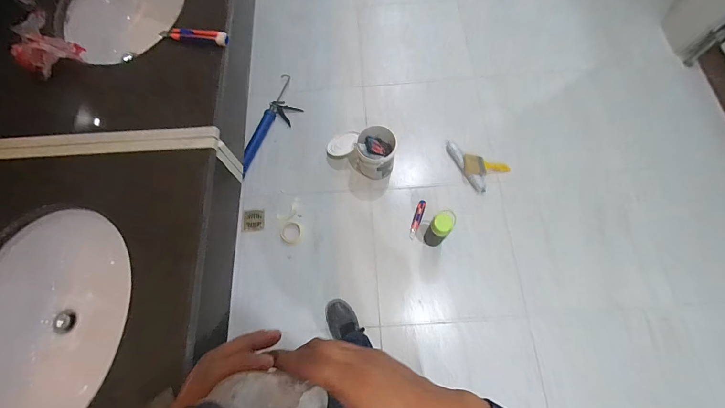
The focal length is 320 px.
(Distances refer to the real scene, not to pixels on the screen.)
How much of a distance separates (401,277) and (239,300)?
2.284 ft

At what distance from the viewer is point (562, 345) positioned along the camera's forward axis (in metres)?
1.276

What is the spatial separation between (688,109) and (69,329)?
249.9cm

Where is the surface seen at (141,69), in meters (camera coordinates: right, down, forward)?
(-0.573, -0.348, 0.828)

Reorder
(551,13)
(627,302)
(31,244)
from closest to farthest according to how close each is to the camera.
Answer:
1. (31,244)
2. (627,302)
3. (551,13)

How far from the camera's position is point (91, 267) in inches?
31.02

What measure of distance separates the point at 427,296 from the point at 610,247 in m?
0.871

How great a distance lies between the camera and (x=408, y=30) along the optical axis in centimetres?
184.3

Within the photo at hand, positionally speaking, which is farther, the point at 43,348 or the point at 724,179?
the point at 724,179

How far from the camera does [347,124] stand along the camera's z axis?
1.657 m

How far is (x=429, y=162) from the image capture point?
1.554m

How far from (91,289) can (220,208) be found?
15.60 inches

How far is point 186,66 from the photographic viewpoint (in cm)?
81.1

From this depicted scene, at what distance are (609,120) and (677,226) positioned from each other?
56.6 centimetres

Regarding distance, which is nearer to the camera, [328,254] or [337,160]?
[328,254]

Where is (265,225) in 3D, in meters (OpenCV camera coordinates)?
(-0.453, 0.099, 1.490)

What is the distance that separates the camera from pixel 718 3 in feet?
4.867

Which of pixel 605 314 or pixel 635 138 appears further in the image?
pixel 635 138

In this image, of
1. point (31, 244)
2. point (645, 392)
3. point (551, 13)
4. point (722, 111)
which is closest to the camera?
point (31, 244)

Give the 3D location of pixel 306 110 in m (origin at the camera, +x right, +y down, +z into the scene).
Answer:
(-0.293, -0.491, 1.680)

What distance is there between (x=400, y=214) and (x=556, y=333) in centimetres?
79.3

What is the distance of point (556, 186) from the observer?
1.507m

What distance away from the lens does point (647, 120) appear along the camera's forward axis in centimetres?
150.4
